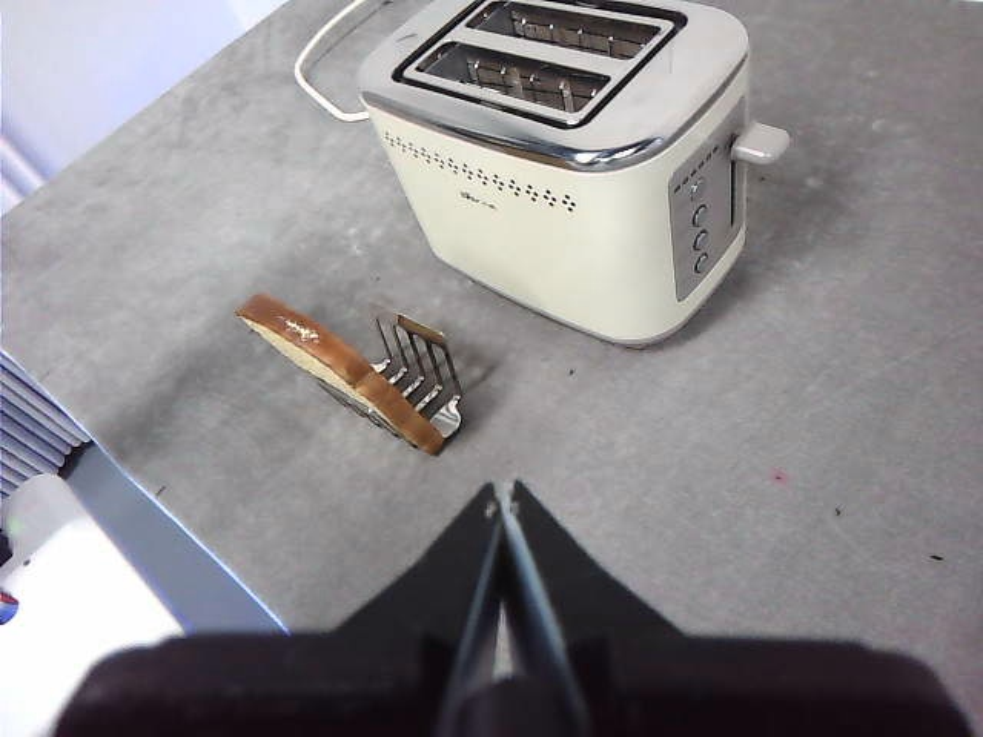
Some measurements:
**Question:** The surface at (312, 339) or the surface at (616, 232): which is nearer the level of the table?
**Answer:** The surface at (616, 232)

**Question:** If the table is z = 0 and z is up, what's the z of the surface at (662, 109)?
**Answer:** 17.7 cm

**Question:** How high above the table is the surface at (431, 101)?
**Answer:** 17.6 cm

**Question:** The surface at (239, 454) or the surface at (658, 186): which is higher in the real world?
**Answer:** The surface at (658, 186)

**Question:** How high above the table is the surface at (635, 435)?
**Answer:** 0.0 cm

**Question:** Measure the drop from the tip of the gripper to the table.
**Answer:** 29.5 cm

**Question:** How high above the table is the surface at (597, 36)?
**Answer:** 16.4 cm

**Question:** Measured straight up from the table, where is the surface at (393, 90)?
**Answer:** 17.6 cm

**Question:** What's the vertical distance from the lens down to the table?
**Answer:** 40.9 cm

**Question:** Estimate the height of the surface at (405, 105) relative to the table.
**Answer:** 17.5 cm

